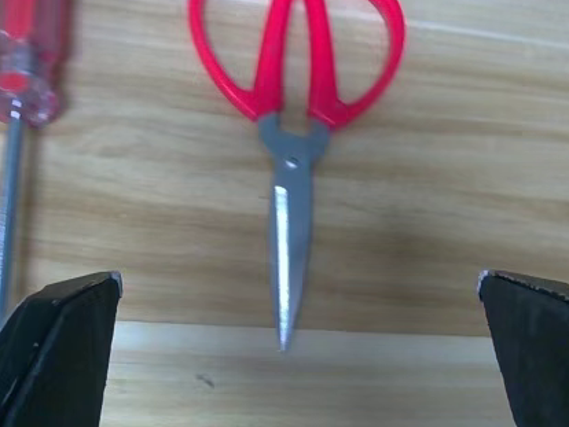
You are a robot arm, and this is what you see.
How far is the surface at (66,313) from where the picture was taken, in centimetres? 7.5
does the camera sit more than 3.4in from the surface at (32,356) No
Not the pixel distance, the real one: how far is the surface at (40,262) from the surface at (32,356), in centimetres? 11.0
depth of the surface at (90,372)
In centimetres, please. 8.3
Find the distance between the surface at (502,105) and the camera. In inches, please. 9.1
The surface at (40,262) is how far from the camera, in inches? 6.6
